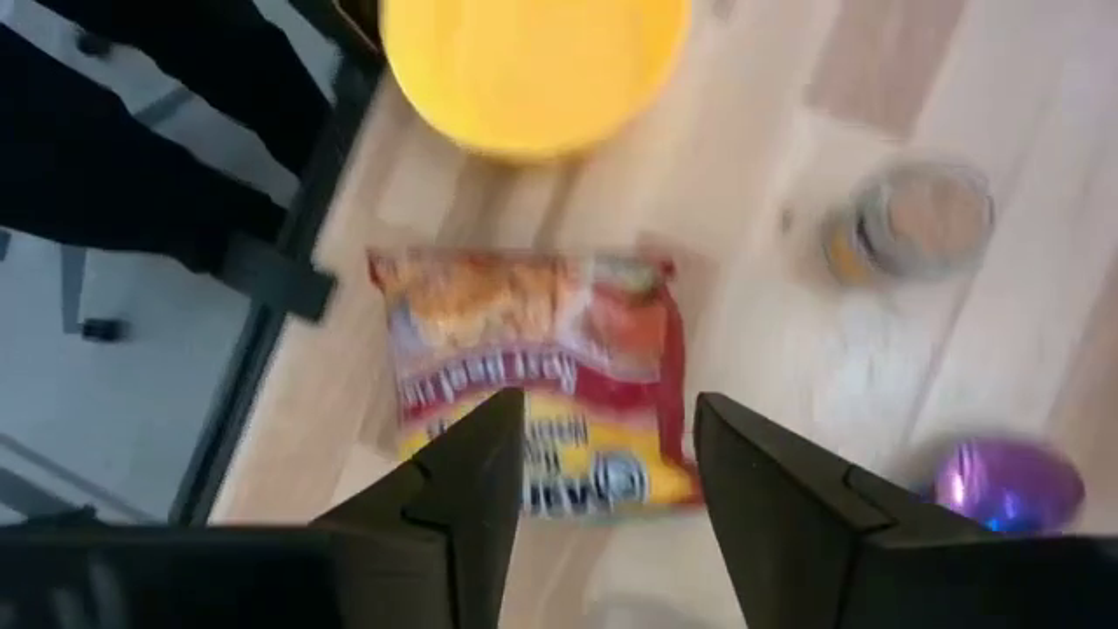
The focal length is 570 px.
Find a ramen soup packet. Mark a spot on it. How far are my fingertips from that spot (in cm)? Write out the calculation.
Where the fingertips would meet: at (615, 415), depth ≈ 10.9 cm
Ramen soup packet: at (556, 325), depth ≈ 20.4 cm
Forward = object depth − fingertip depth = 20.4 − 10.9 = 9.5 cm
Right of the fingertips ≈ -1.2 cm
Down from the fingertips ≈ -1.6 cm
Straight-line distance = √(forward² + right² + down²) = √(9.5² + (-1.2)² + (-1.6)²) = 9.7 cm
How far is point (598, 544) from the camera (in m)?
0.247
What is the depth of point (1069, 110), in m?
0.227
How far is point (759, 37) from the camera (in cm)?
24.7
